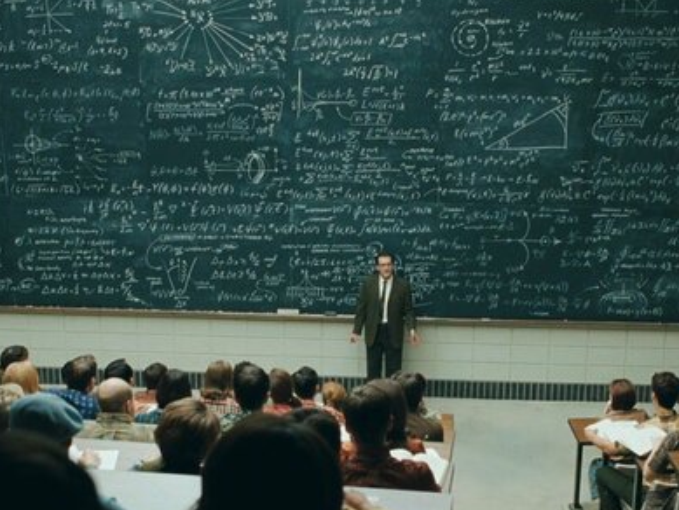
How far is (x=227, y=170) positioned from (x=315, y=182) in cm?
76

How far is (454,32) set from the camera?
26.1 feet

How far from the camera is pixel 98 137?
824cm

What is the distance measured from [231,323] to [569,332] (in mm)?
2941

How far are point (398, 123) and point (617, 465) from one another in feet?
11.7

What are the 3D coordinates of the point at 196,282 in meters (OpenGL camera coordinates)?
(-1.26, -0.24, -8.39)

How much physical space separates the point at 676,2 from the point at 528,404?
11.5 feet

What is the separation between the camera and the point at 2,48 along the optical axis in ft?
26.8

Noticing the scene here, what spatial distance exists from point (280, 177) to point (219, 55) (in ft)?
3.72

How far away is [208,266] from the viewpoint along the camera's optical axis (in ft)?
27.4

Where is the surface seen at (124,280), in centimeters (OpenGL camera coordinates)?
(-190, -22, -843)

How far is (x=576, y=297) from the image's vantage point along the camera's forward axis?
27.0 feet

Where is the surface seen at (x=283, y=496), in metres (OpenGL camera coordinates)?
(-0.10, -0.44, -1.71)

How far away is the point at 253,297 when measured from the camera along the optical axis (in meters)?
8.37

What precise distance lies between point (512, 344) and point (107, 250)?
3.63m

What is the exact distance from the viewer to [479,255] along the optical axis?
8.22m

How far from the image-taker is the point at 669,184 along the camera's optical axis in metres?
8.01

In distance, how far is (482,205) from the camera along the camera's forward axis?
8.15 metres
